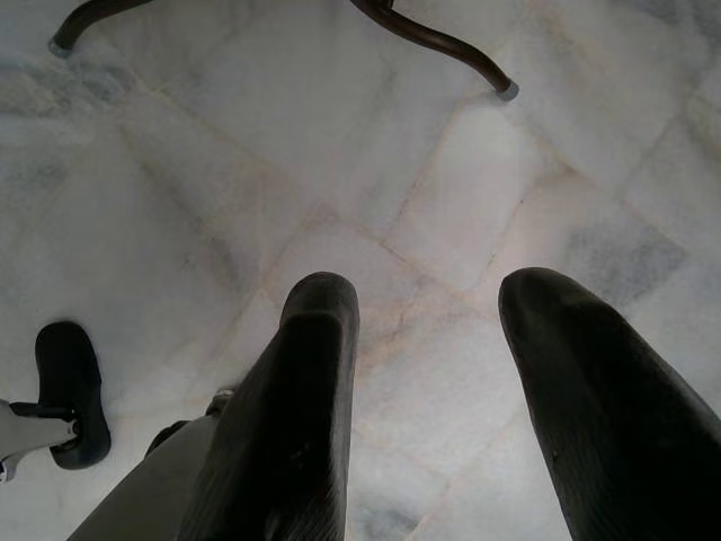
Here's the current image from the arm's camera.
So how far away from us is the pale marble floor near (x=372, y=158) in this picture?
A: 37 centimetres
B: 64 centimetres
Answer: B
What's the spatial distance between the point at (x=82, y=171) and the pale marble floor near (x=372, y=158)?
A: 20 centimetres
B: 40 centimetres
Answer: B
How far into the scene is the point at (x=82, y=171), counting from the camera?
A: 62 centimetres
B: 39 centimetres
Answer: A
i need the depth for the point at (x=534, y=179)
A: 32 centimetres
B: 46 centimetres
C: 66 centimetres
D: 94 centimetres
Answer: C
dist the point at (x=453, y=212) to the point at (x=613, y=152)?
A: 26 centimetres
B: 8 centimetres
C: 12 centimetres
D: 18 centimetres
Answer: A
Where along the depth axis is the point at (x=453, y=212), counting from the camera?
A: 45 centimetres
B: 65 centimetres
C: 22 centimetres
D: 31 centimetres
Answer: B
